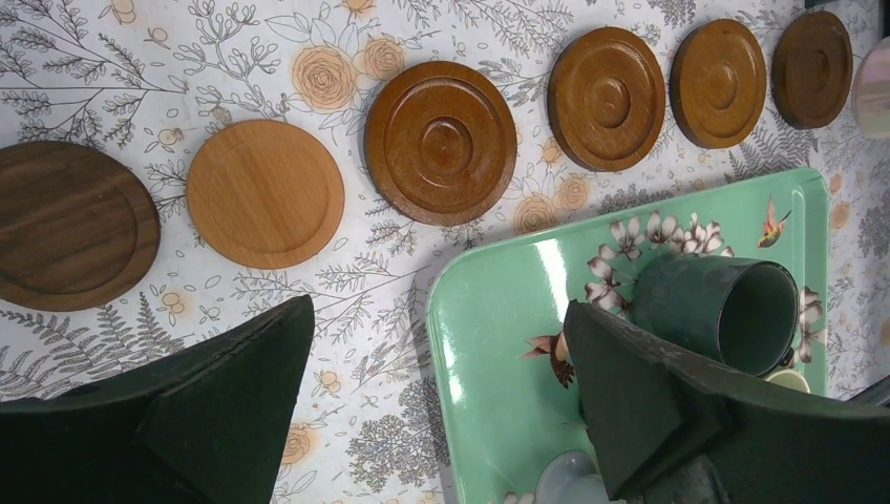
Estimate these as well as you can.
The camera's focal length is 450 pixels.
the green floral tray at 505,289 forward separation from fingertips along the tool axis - 122 mm
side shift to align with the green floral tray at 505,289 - right 46 mm
